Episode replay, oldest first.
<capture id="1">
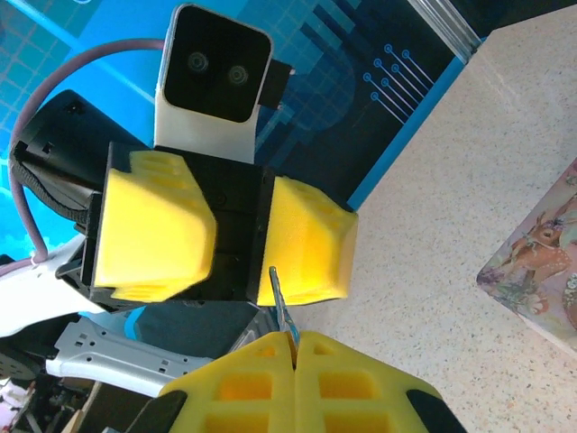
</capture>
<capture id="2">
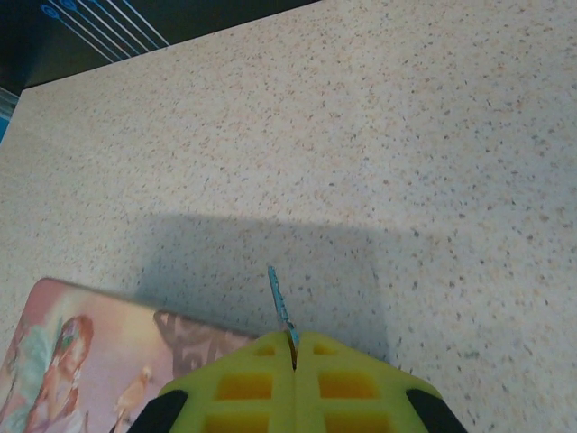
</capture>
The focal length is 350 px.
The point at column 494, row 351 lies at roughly 18.5 centimeters from the camera.
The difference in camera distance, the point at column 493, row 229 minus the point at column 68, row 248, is -19.3 centimeters.
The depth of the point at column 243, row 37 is 36.0 centimeters.
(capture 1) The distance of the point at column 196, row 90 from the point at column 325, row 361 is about 13.1 centimeters.
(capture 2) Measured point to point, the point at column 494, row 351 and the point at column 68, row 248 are 41.7 centimeters apart.
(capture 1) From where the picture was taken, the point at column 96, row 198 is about 14.8 centimeters away.
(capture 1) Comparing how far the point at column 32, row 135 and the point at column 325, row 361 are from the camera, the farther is the point at column 32, row 135.
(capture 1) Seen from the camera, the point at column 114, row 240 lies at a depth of 9.4 centimeters.
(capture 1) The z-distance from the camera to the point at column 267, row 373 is 7.1 centimeters.
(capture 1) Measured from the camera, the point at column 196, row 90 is 15.7 centimeters away.
